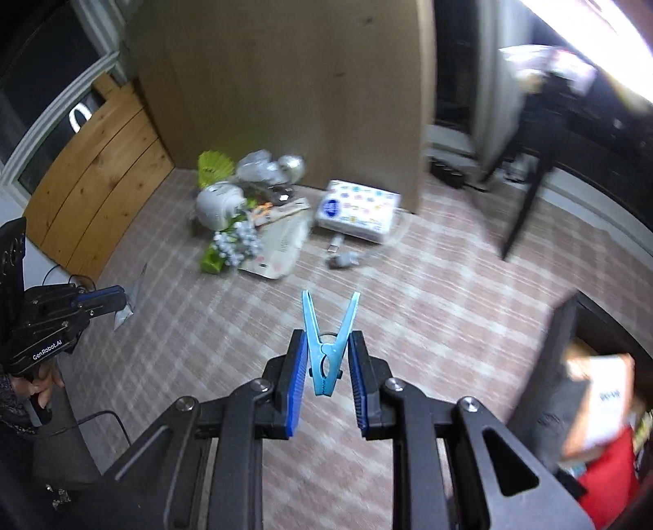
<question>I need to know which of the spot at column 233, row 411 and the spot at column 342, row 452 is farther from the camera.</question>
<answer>The spot at column 342, row 452.</answer>
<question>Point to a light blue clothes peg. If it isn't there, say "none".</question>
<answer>column 328, row 350</answer>
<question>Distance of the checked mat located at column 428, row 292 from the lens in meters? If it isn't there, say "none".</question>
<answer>0.221m.</answer>
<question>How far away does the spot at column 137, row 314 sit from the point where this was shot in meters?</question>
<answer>0.291m.</answer>
